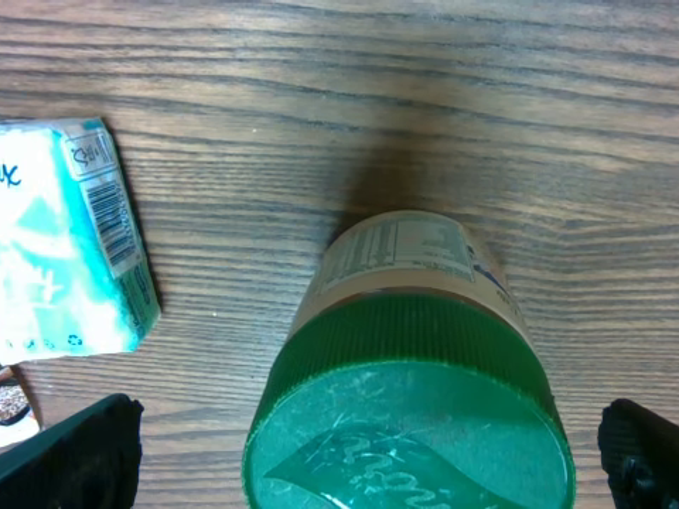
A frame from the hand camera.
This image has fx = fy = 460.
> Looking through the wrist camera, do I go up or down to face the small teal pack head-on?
In the picture, up.
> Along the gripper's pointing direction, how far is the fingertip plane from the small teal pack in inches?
Around 2.1 in forward.
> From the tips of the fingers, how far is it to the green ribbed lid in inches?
Estimated at 0.7 in.
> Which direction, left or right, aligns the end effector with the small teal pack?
Easy: left.
